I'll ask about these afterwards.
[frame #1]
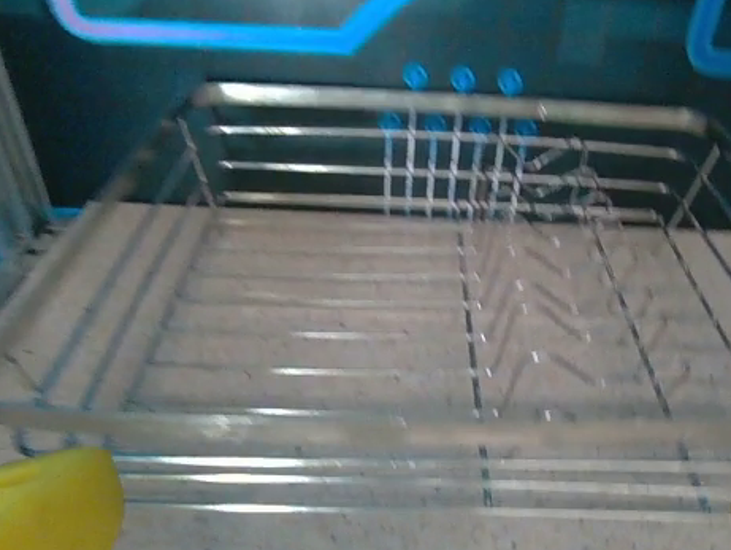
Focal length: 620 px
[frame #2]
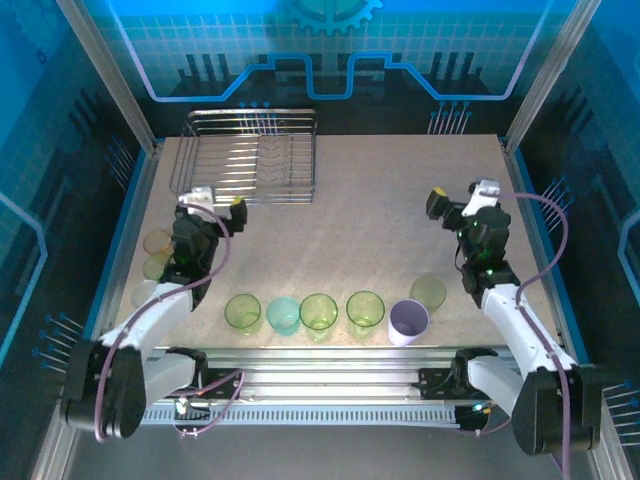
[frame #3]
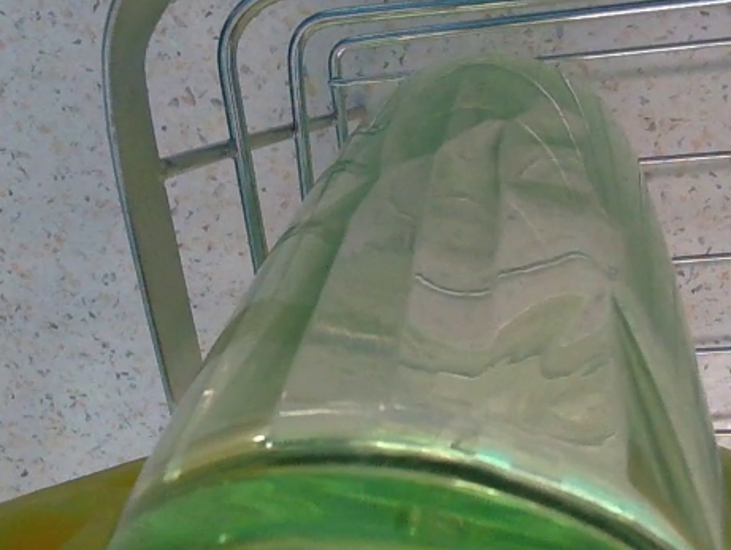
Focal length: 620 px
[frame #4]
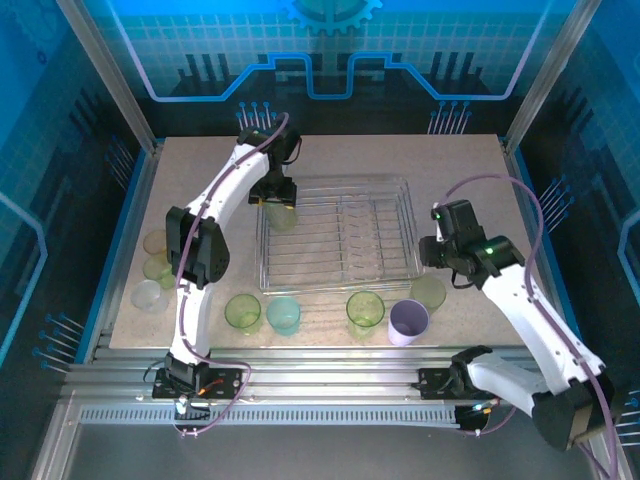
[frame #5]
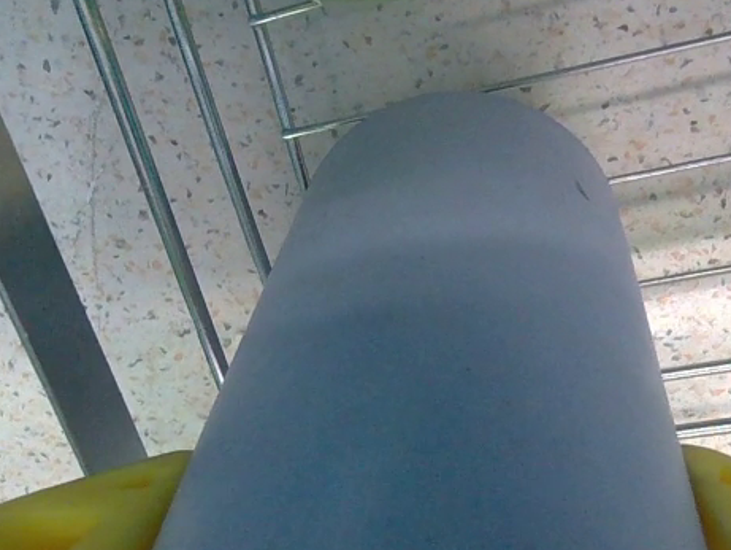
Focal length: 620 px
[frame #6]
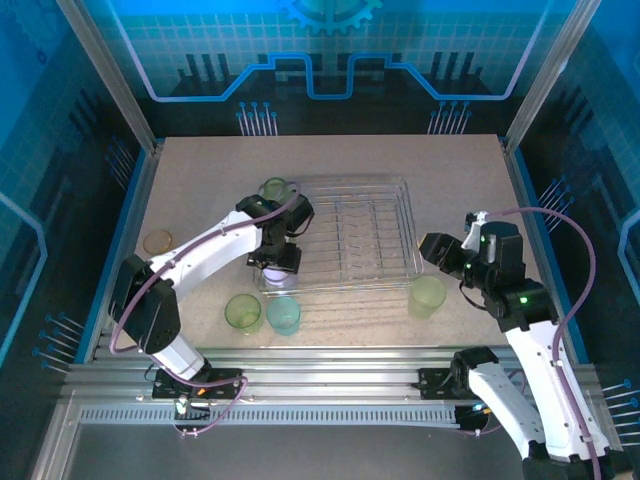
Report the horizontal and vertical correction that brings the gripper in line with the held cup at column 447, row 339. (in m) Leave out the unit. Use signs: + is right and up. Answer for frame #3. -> 0.003, 0.034
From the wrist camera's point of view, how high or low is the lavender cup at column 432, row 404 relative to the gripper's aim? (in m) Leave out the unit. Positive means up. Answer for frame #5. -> 0.030
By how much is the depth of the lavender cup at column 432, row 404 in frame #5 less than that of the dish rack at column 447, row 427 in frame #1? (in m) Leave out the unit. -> 0.171
